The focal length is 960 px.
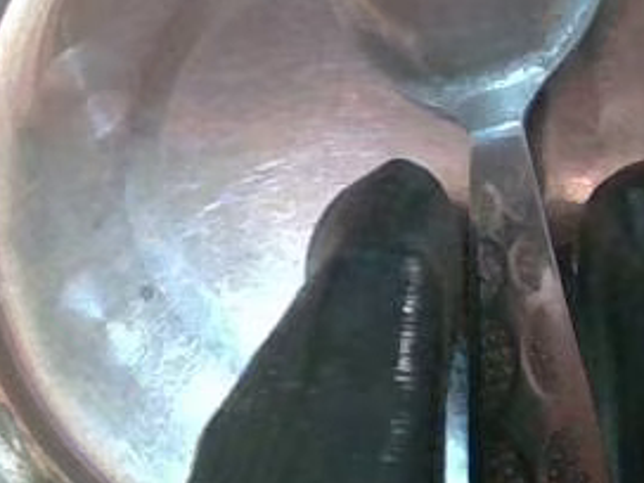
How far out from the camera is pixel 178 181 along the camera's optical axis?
14.2 cm

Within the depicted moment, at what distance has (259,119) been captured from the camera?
13.7 centimetres

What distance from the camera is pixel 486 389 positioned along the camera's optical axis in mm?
84

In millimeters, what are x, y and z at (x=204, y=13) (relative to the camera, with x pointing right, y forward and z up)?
(-17, 141, 34)

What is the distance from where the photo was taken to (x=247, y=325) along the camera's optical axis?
5.36 inches

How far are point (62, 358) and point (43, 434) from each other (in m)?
0.011

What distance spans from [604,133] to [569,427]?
0.154ft

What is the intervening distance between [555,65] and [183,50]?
5.9 cm

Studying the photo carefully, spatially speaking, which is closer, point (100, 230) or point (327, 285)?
point (327, 285)

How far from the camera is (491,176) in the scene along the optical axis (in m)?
0.099

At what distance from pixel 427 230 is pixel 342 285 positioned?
0.010m

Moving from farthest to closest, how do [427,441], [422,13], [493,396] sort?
1. [422,13]
2. [493,396]
3. [427,441]

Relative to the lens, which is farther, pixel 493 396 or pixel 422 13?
pixel 422 13

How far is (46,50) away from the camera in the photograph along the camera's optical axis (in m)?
0.149

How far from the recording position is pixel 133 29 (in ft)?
0.476

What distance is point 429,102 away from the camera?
11.3 cm

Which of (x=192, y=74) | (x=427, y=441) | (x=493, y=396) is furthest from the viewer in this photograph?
(x=192, y=74)

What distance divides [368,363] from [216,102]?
81 millimetres

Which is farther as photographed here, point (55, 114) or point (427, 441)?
point (55, 114)

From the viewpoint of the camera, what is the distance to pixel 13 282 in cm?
14.8

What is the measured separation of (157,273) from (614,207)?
0.077 metres

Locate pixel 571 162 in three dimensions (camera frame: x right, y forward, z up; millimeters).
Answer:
(31, 115, 10)

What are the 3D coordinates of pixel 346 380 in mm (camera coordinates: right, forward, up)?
(2, 65, -9)
